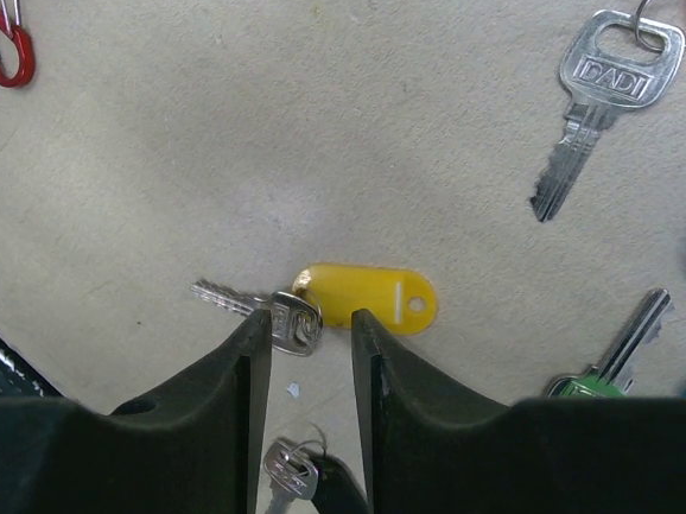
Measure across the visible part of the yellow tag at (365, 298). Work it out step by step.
True size ≈ 4.7 cm
Edge pixels: (298, 294), (436, 304)
Apparent size = √((436 − 298)² + (304 − 294)²) = 138 px
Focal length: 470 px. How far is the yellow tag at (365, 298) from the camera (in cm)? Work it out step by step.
Distance = focal length × true size ÷ apparent size = 470 × 4.7 ÷ 138 = 16.0 cm
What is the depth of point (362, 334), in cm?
11.9
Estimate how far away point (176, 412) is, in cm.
6.8
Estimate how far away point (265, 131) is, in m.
0.15
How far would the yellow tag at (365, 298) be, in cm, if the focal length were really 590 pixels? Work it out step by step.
Distance = focal length × true size ÷ apparent size = 590 × 4.7 ÷ 138 = 20.1 cm
